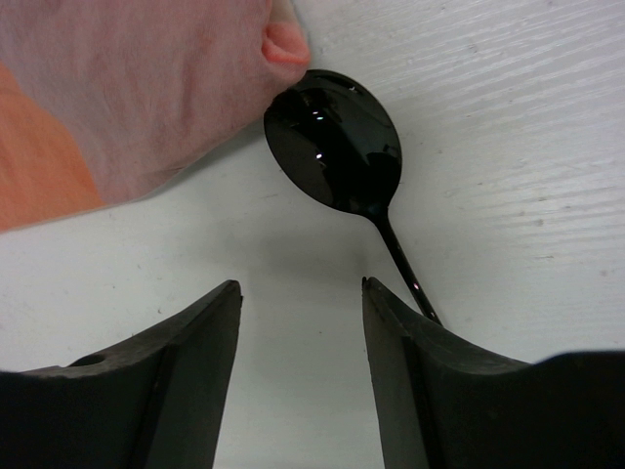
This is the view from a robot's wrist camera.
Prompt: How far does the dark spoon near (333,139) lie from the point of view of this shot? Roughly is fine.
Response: about 12 cm

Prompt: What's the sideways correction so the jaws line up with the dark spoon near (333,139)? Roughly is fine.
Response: right by 1 cm

